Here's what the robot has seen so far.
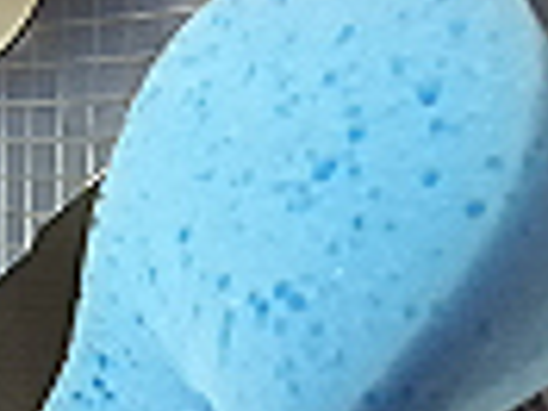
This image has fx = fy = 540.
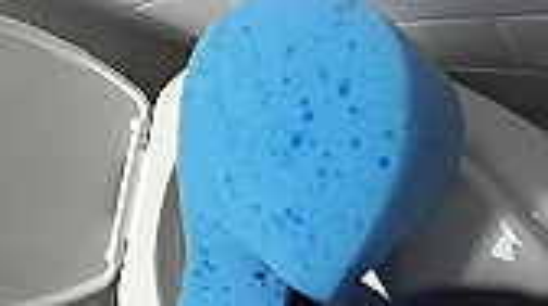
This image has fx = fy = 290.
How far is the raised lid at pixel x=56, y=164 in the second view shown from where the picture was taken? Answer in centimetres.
Its depth is about 37.4 cm.
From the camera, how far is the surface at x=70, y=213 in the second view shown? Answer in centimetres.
Its depth is about 38.6 cm.
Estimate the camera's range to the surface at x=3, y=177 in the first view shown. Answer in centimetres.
Approximately 73.5 cm.
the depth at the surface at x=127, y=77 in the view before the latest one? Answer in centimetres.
The camera is 67.5 cm from the surface at x=127, y=77 in the view before the latest one.
